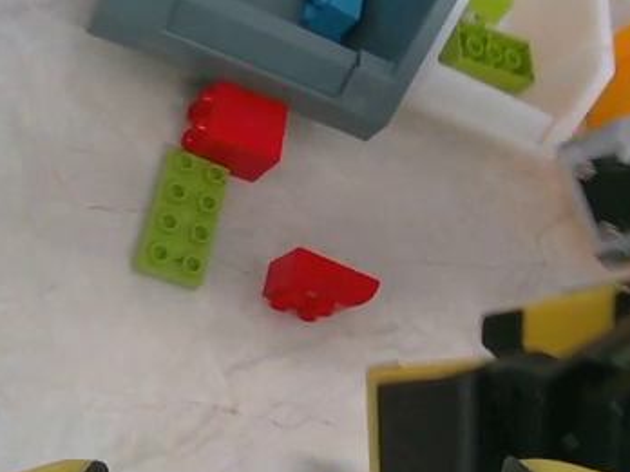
Moving the small green lego at pixel (176, 237) the greatest distance sideways to touch a side border, which border, left or right, would it touch? -> Right.
To approach the small green lego at pixel (176, 237), should a gripper at the image's centre head left or right in the picture? -> Left.
